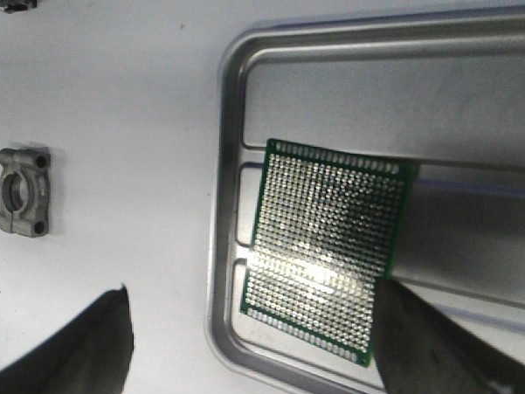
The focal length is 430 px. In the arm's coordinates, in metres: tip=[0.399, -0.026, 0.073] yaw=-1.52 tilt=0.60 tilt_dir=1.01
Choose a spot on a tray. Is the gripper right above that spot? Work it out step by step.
Tray: pixel (424, 89)
Spot straight below the gripper: (331, 274)
Error right in the image ~ 0.035 m
Error up in the image ~ 0.068 m
Image right, in the arm's axes = (cos(yaw), sin(yaw)) = (cos(-1.52), sin(-1.52)) = (0.051, -0.999)
Image up, in the arm's axes = (-sin(yaw), cos(yaw)) = (0.999, 0.051)
Move = error right * image right + error up * image up = 0.035 * (0.051, -0.999) + 0.068 * (0.999, 0.051) = (0.070, -0.031) m
New position = tip + move = (0.399, -0.026) + (0.070, -0.031) = (0.469, -0.057) m
Distance to move = sqrt(0.070**2 + (-0.031)**2) = 0.077 m
Lined up (within 0.02 m)? 0.077 >= 0.02, so no
